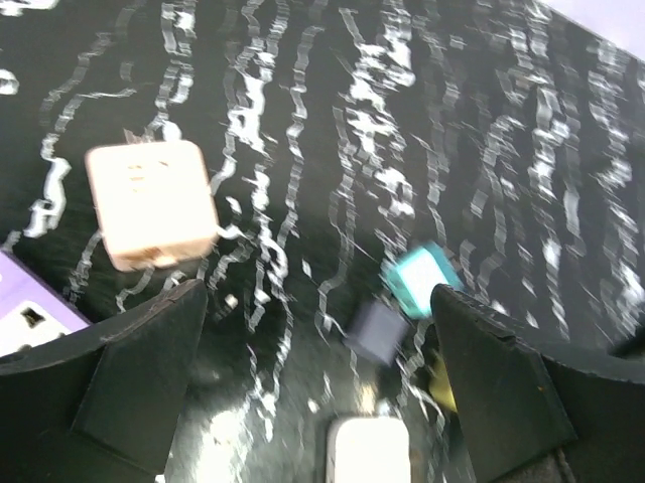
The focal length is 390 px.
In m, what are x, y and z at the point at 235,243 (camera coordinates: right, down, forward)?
(-0.062, -0.002, 0.273)

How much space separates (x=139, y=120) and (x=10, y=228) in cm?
10.4

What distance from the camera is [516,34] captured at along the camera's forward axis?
0.470 metres

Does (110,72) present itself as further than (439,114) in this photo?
No

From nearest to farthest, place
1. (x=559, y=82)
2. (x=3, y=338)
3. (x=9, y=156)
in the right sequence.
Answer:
1. (x=3, y=338)
2. (x=9, y=156)
3. (x=559, y=82)

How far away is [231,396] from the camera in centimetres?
24.8

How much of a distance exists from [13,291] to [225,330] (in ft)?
0.376

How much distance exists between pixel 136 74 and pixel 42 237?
0.425ft

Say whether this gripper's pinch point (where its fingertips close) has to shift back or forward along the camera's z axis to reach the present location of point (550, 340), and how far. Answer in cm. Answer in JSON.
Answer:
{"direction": "back", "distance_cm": 5.6}

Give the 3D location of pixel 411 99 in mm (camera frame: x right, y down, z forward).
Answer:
(84, -140, 374)

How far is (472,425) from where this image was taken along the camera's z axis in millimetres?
111

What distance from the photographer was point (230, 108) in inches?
11.70

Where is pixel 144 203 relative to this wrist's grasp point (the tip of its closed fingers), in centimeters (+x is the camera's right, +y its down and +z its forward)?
(-9.1, -4.1, 5.3)

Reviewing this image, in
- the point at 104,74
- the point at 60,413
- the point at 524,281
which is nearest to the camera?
the point at 60,413

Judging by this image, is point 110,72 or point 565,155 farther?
point 565,155

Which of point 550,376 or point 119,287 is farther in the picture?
point 119,287

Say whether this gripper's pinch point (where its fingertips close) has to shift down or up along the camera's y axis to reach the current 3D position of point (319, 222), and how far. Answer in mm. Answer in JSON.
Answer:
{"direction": "up", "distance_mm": 36}

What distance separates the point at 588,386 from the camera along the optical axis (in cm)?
6.3

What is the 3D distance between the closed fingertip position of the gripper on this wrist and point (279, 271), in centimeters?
13.5

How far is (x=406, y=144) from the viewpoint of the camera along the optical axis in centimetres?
35.7

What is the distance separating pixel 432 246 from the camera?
306mm

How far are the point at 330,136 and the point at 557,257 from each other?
0.266 m

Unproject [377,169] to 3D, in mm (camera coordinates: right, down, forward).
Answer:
(46, -65, 337)

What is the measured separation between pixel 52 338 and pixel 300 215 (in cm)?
17.2

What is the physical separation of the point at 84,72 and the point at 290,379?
25.0 cm

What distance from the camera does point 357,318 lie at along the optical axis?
0.950 feet

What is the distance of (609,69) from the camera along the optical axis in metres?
0.535
